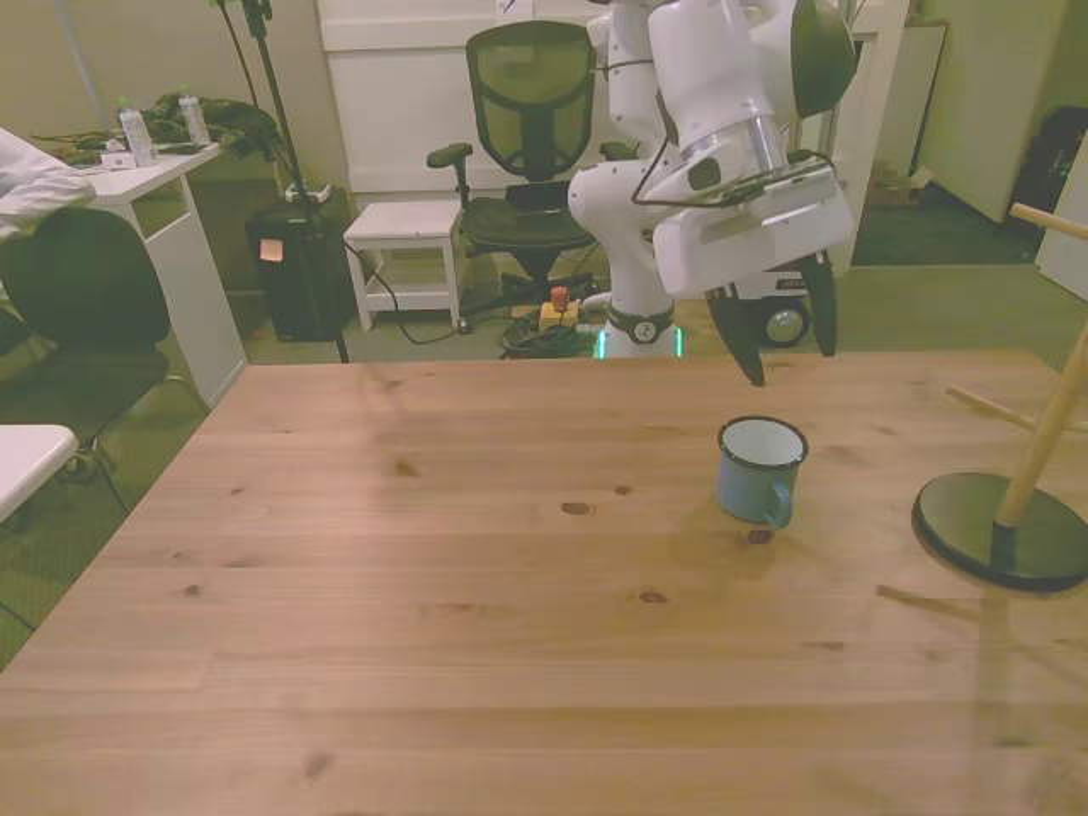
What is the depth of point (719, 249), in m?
0.592
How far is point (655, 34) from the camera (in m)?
0.591
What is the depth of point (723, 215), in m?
0.594
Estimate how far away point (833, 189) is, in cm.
63.1
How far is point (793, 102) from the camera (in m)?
0.639
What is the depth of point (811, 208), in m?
0.623
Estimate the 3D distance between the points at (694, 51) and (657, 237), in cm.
15.4
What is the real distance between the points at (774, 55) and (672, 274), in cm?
23.4
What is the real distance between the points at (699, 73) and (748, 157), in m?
0.082
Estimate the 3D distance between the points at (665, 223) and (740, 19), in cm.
18.0
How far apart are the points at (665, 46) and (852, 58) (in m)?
0.184
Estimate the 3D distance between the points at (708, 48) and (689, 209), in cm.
13.4
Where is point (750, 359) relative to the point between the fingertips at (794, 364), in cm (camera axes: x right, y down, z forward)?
-5.0, -0.3, -2.6
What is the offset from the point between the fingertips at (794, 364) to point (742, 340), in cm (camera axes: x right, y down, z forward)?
-5.9, -2.0, -3.0
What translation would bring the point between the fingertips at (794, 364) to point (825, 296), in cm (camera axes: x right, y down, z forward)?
2.8, -6.4, -0.3
